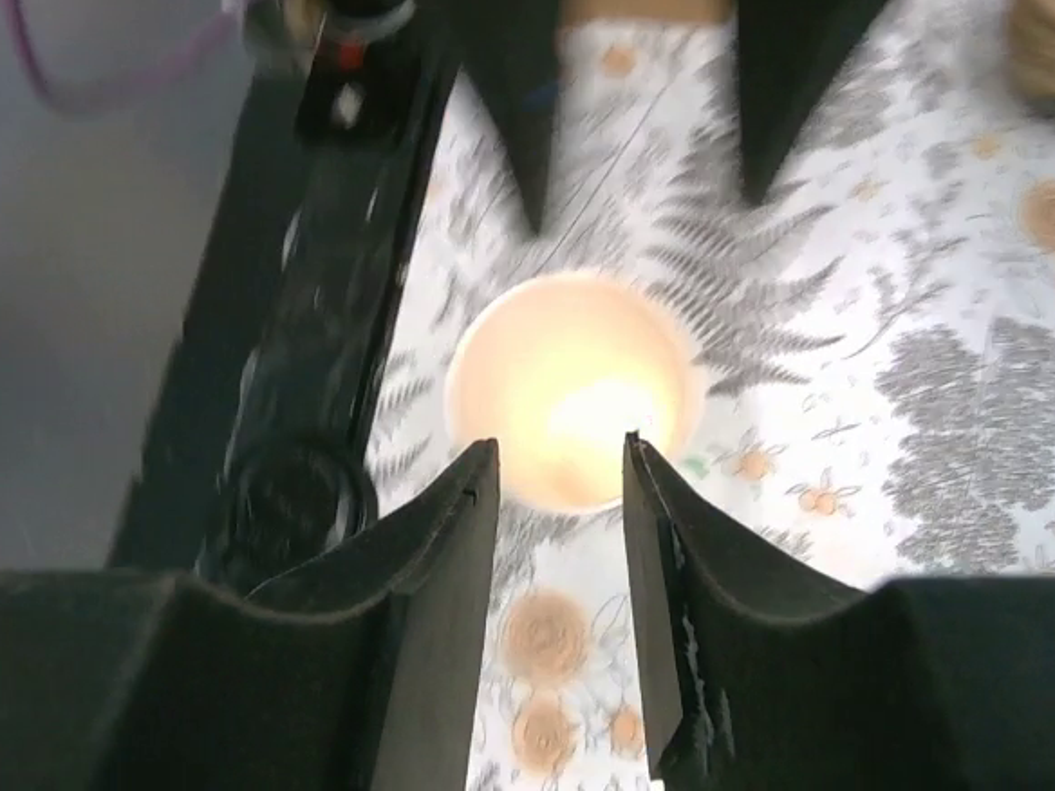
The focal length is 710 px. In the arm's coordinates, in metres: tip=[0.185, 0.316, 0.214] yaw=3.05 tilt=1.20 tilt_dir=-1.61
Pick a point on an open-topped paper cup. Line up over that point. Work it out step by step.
Open-topped paper cup: at (562, 403)
Spot straight below the gripper: (619, 539)
Offset right in the picture ≈ -0.025 m
Offset up in the picture ≈ 0.064 m
Picture right, in the arm's axes = (cos(yaw), sin(yaw)) = (cos(3.05), sin(3.05)) = (-0.996, 0.091)
Picture up, in the arm's axes = (-sin(yaw), cos(yaw)) = (-0.091, -0.996)
Move = offset right × picture right + offset up × picture up = -0.025 × (-0.996, 0.091) + 0.064 × (-0.091, -0.996) = (0.019, -0.066) m
Target = tip + move = (0.185, 0.316) + (0.019, -0.066) = (0.204, 0.250) m
Length of the move = √(0.019² + (-0.066)²) = 0.069 m
Lined up before moving (within 0.02 m)? 0.069 ≥ 0.02, so no
